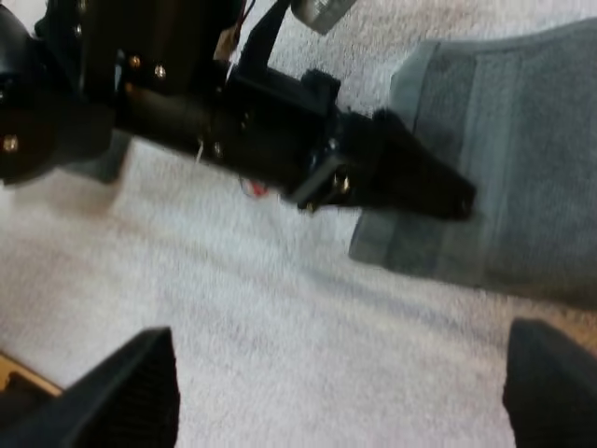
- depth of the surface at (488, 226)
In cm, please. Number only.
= 33.7
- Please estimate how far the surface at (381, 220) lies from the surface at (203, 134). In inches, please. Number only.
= 5.4
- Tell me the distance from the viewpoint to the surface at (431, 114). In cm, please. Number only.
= 36.7
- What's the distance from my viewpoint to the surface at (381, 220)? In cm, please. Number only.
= 35.8
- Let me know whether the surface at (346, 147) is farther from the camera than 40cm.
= No
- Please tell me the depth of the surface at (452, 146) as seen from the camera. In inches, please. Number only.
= 14.1
